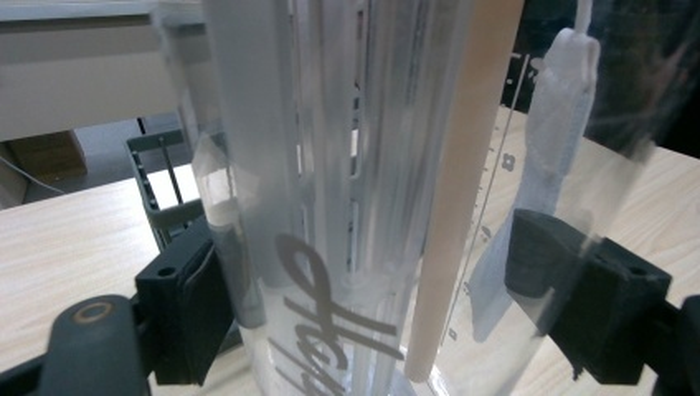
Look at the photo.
If I'm looking through this camera, how far away is the spot at <80, 188>? Round it. Reply in plain English. The spot at <80, 188> is at a depth of 1.54 m.
Please report the distance between the lens and the spot at <76, 157>. Round it. Reply in plain English. The camera sees the spot at <76, 157> at a depth of 1.61 m.
Could you work out the distance between the spot at <164, 197> and the spot at <80, 188>? Round it. Reply in plain English. Taking depth into account, the spot at <164, 197> and the spot at <80, 188> are 1.55 m apart.
